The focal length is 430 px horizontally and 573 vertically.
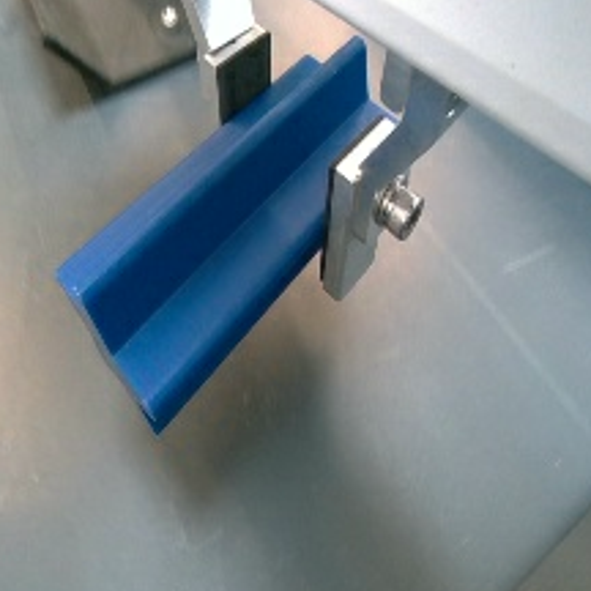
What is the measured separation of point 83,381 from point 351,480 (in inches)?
4.15

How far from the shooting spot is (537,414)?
166 millimetres

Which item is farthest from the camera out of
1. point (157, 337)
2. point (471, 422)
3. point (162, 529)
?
point (471, 422)

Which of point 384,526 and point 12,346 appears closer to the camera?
point 384,526

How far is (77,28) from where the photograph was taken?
24.2 centimetres

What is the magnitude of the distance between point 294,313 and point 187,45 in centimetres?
15.2

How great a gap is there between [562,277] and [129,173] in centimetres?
20.7

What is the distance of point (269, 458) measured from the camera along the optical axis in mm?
153

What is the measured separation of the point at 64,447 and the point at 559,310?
204mm

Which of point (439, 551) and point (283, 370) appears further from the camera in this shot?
point (283, 370)

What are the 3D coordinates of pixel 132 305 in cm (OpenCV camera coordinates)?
(-4.0, 0.2, 10.2)

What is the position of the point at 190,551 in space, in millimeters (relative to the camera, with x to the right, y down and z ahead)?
(-35, 63, 137)

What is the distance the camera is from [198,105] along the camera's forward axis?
0.239 metres

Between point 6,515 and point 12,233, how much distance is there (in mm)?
101

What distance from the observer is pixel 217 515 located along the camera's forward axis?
14.3 cm

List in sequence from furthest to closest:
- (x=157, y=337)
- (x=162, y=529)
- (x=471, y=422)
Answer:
(x=471, y=422) → (x=162, y=529) → (x=157, y=337)

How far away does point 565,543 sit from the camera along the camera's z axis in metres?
0.138

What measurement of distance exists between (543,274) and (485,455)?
0.076 meters

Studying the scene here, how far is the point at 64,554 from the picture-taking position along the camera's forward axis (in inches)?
5.29

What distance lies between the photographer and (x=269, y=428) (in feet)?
0.517

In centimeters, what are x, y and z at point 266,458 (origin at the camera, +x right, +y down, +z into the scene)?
(-1.0, 4.4, 15.2)

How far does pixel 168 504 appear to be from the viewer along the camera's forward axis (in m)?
0.143

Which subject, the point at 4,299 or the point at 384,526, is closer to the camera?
the point at 384,526
